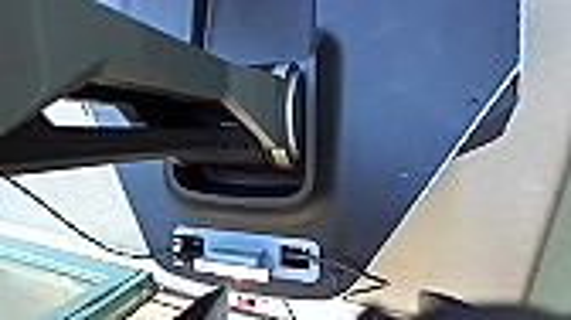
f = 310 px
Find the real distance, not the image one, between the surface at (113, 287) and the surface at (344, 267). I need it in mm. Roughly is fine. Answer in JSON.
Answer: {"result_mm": 781}
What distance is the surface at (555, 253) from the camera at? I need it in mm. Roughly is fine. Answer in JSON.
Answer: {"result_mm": 570}
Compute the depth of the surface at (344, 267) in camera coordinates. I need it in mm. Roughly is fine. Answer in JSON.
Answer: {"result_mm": 378}
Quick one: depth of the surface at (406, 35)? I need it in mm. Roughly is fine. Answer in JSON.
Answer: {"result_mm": 369}
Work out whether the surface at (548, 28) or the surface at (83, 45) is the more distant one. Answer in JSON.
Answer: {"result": "surface at (548, 28)"}
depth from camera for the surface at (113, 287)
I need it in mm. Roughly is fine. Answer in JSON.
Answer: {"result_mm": 871}
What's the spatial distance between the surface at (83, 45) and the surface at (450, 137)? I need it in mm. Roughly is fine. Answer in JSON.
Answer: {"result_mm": 352}
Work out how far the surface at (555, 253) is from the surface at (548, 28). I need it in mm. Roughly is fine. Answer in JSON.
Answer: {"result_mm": 412}
